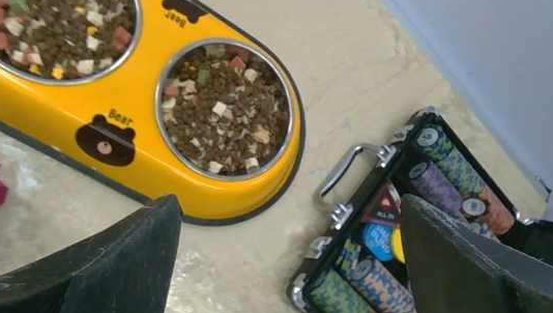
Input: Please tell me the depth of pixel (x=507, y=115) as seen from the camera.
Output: 64.9 cm
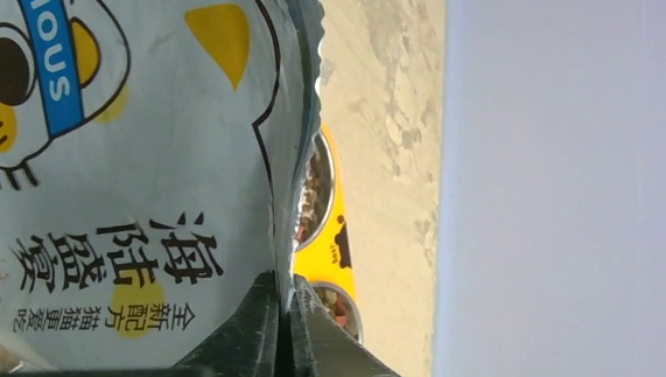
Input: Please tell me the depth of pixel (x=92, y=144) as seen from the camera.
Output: 16.2 cm
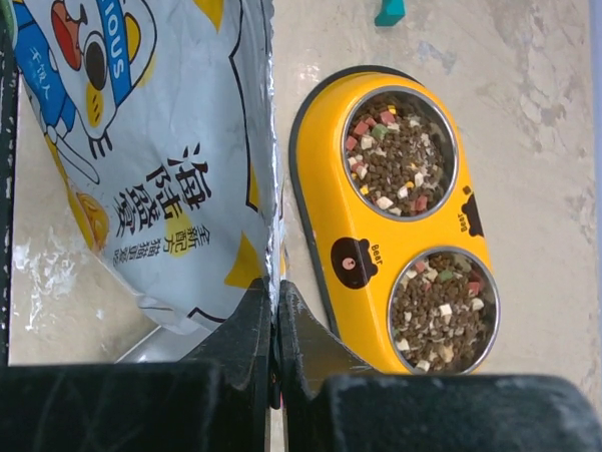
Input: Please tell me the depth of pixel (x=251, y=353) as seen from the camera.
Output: 8.5 cm
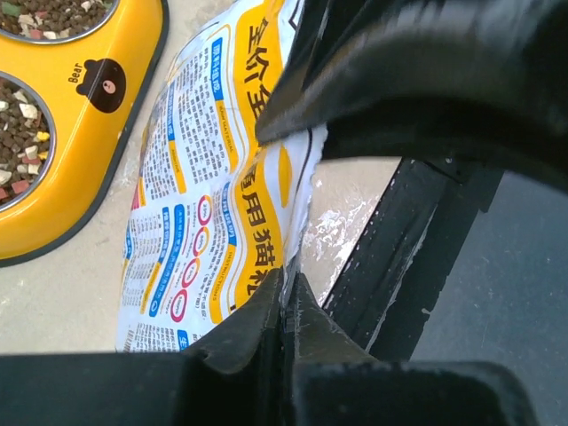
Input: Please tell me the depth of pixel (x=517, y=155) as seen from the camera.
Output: 8.2 cm
